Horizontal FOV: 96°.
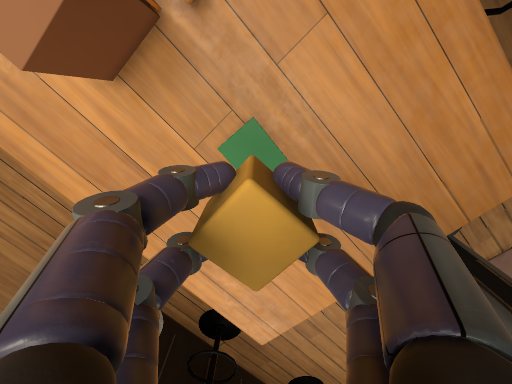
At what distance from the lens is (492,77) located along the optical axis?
513 mm

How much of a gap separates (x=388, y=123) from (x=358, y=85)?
0.119m

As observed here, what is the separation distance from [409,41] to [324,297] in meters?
0.734

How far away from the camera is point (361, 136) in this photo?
1.863 feet

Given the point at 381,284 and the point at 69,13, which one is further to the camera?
the point at 69,13

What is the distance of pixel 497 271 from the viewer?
844 millimetres

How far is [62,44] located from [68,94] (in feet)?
0.819

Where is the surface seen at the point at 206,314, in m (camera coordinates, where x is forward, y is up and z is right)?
(1.843, -0.981, -0.396)

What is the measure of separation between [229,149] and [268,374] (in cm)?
238.9

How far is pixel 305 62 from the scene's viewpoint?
1.675 ft

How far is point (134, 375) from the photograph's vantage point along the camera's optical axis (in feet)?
0.240

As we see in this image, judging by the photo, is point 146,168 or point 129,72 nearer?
point 129,72

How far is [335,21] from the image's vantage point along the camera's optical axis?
48.1 cm

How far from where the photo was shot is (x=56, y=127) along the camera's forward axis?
1.896 feet

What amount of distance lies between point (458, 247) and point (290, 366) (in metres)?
1.829

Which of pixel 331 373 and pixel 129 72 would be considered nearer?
pixel 129 72

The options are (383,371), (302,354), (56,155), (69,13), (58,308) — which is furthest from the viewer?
(302,354)

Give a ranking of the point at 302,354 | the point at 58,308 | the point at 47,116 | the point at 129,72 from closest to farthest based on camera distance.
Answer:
the point at 58,308, the point at 129,72, the point at 47,116, the point at 302,354

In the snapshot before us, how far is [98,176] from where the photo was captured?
625 mm

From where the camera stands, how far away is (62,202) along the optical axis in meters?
1.513

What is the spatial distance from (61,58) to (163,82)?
0.195 metres

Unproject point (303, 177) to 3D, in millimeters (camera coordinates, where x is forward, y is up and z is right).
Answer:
(114, 7, 24)

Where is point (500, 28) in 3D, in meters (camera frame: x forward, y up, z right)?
(1.102, 0.782, 1.170)
